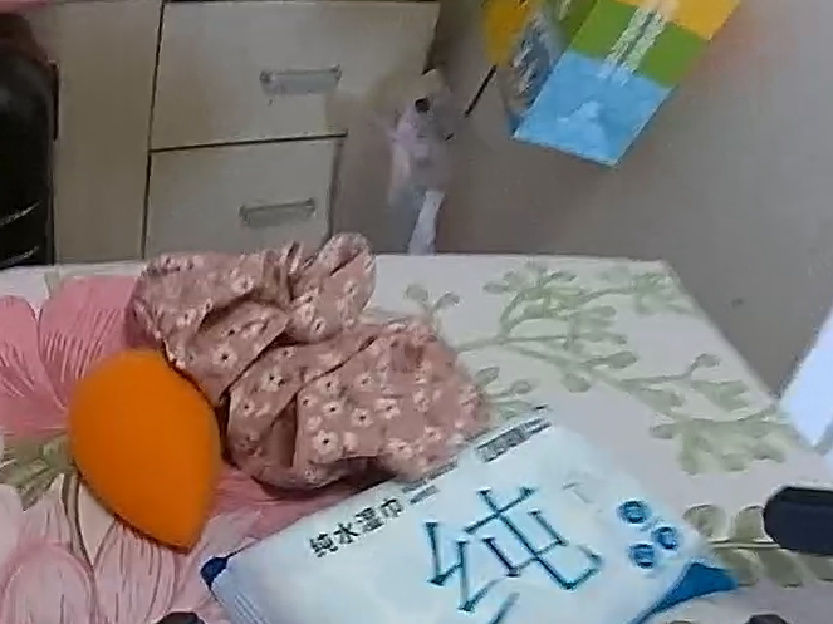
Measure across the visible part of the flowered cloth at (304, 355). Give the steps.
Actual size ≈ 7.2 cm
Edge pixels: (233, 255), (389, 473)
Apparent size = √((389 − 233)² + (473 − 255)²) = 268 px
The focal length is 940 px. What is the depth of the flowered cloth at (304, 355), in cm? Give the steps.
Distance = focal length × actual size / apparent size = 940 × 7.2 / 268 = 25.3 cm
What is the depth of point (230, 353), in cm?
22.9
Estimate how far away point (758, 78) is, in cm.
67.2
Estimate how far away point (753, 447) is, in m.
0.339
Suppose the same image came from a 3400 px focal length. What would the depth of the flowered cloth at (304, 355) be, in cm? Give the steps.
Distance = focal length × actual size / apparent size = 3400 × 7.2 / 268 = 91.3 cm
